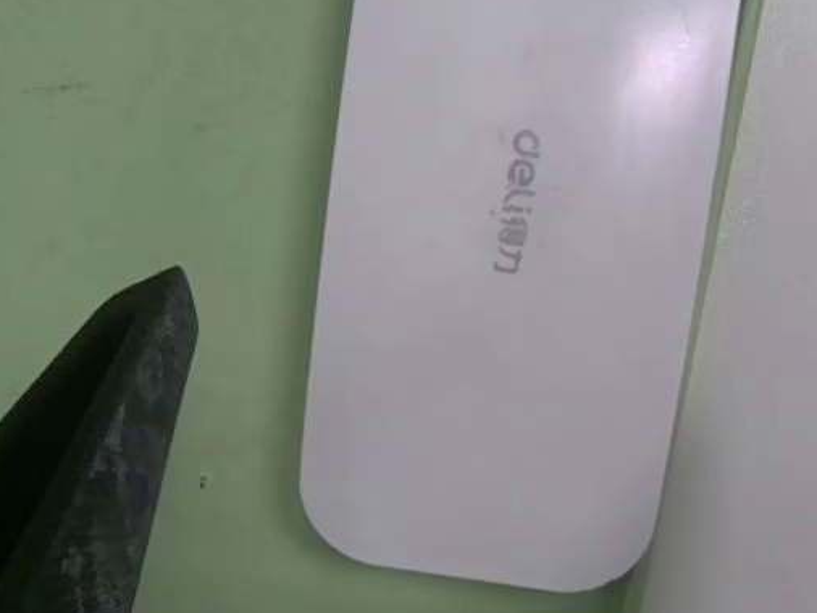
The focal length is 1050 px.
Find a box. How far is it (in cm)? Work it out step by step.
Location: (512, 405)
Edges: (333, 157), (709, 213)
Apparent size = √((709 - 333)² + (213 - 157)²) = 380 px
Real size ≈ 6.0 cm
Distance from the camera = focal length × real size / apparent size = 1050 × 6.0 / 380 = 16.6 cm
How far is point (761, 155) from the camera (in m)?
0.195
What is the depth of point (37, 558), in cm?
7.9
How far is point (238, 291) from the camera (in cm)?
19.7
